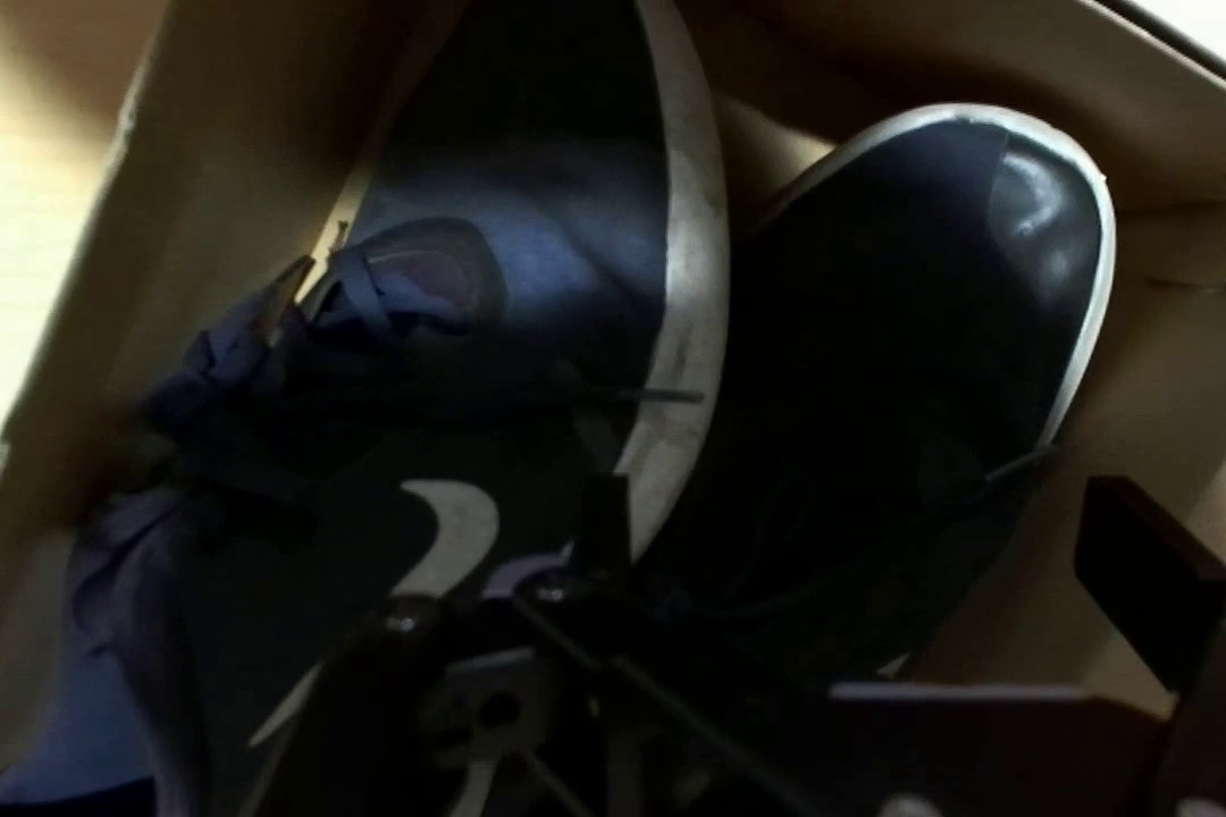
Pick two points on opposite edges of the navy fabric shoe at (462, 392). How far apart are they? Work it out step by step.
Physical span ≈ 19.8 cm
Edges: (151, 776), (708, 92)
Apparent span = sqrt((708 - 151)^2 + (776 - 92)^2) = 882 px
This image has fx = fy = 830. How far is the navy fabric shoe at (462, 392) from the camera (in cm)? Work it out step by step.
Depth = focal length * physical span / apparent span = 830 * 19.8 / 882 = 18.6 cm
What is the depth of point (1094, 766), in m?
0.085
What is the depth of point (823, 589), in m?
0.201
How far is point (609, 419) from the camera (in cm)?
19.8
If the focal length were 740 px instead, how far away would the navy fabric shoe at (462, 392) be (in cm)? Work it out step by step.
Depth = focal length * physical span / apparent span = 740 * 19.8 / 882 = 16.6 cm
